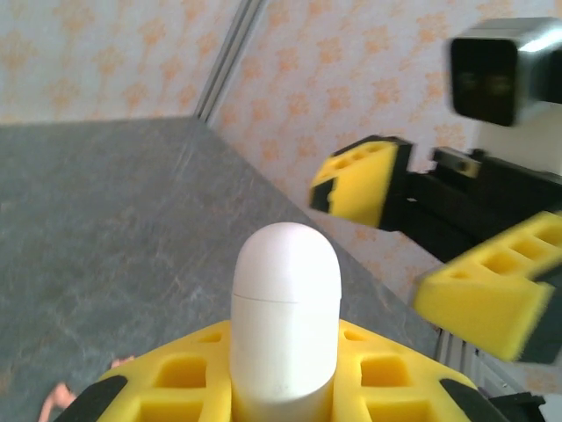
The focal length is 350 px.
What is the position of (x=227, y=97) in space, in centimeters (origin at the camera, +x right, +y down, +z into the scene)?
(-11.7, -27.5, 82.8)

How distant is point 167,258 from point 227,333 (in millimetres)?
410

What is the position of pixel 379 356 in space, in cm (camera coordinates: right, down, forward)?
(2.1, 2.9, 7.0)

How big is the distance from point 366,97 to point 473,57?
0.537 metres

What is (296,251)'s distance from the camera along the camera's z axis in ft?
0.206

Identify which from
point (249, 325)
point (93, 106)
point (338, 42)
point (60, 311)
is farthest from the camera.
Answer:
point (338, 42)

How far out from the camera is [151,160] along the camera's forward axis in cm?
60.6

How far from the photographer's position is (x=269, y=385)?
0.058 m

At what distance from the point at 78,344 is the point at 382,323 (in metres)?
0.461

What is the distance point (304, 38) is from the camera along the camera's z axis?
701mm

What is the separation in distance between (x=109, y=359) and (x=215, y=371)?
0.332m

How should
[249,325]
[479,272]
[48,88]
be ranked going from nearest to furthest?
[249,325]
[479,272]
[48,88]

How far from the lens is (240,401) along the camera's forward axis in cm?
6.0

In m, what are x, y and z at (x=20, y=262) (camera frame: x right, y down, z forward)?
(-0.270, 0.053, 0.361)

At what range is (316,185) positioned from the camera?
0.195 metres

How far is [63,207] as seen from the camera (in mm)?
440

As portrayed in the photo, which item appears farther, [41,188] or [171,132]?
[171,132]

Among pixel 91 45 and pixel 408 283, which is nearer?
pixel 91 45

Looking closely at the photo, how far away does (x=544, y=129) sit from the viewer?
0.165m

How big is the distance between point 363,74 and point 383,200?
51.7 cm

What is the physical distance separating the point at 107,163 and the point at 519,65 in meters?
0.541

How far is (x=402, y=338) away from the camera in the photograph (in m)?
0.592

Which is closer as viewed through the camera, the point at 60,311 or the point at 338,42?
the point at 60,311
